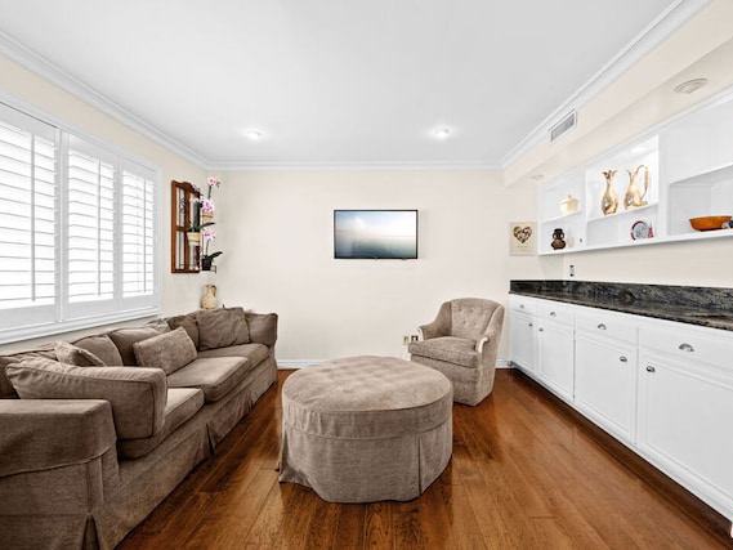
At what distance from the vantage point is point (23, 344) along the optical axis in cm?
234

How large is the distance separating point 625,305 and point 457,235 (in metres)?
2.09

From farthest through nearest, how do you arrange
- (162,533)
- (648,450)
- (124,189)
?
(124,189) > (648,450) > (162,533)

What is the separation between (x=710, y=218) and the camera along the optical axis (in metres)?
2.26

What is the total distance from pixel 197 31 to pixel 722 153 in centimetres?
338

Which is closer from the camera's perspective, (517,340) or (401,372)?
(401,372)

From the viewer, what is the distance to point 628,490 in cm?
197

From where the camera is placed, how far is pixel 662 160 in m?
2.53

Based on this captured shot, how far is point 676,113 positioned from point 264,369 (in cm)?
393

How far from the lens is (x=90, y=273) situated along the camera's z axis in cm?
281

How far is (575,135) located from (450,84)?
3.66 ft

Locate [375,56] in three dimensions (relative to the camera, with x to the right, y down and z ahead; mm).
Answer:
(60, -1371, 2263)

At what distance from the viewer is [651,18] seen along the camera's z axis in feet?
6.12

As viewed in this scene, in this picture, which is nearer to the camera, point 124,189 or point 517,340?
point 124,189

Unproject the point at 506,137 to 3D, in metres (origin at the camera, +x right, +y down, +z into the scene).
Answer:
(1.41, -1.38, 3.56)

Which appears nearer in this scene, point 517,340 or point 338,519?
point 338,519

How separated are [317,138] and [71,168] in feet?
6.51

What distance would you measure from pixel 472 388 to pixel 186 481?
7.47 ft

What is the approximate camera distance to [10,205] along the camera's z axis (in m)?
2.22

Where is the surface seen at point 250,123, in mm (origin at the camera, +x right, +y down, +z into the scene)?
(-1044, -1380, 3326)

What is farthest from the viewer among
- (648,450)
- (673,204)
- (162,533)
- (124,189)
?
(124,189)

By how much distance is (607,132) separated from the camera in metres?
2.66

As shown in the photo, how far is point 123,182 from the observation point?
10.4 ft
